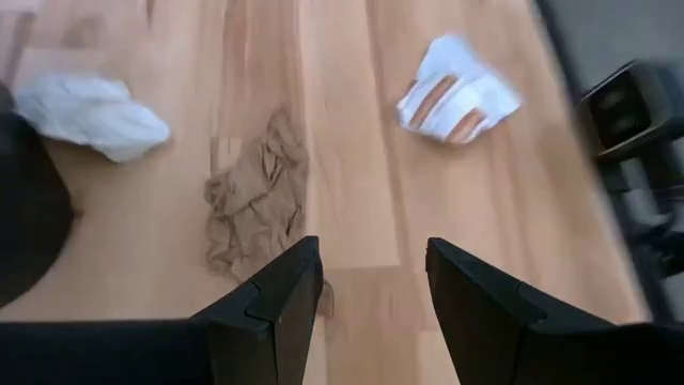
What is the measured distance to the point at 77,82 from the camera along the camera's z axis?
18.2cm

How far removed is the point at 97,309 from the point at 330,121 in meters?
0.161

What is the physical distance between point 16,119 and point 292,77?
14.6 centimetres

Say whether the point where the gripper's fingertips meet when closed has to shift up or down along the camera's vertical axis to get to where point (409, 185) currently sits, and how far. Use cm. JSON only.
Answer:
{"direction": "up", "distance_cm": 2.5}

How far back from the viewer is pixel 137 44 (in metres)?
0.227

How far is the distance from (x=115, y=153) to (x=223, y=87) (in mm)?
75

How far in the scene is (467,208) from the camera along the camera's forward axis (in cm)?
20.9

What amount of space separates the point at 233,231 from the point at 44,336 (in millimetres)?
156

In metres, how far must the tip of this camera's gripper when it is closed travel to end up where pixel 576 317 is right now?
0.058

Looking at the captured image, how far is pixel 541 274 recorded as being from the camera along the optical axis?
199mm

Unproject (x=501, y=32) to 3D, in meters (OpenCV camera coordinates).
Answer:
(0.123, -0.127, 0.268)

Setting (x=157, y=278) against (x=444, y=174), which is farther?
(x=444, y=174)

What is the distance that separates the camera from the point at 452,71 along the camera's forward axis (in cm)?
23.0

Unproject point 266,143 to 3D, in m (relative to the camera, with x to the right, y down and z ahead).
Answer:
(-0.047, -0.031, 0.210)

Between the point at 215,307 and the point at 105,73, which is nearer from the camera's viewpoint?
the point at 215,307

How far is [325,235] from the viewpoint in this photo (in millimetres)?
193

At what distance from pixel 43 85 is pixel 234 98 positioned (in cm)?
9.6

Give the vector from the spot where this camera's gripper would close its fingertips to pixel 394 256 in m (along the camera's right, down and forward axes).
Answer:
(0.018, 0.015, 0.084)

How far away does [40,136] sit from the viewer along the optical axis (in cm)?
18.0

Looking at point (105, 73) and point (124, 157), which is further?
point (105, 73)

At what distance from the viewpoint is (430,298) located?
186mm

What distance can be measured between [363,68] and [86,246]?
197mm

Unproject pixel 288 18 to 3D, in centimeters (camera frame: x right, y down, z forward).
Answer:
(-4.1, -12.8, 25.0)

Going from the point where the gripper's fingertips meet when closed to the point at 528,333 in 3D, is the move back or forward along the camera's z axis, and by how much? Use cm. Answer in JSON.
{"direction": "back", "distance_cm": 5.2}

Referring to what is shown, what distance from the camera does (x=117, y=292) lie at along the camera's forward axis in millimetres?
171

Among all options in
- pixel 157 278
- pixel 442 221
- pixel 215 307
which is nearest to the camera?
pixel 215 307

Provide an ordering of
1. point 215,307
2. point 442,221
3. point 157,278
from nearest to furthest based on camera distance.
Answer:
point 215,307 < point 157,278 < point 442,221
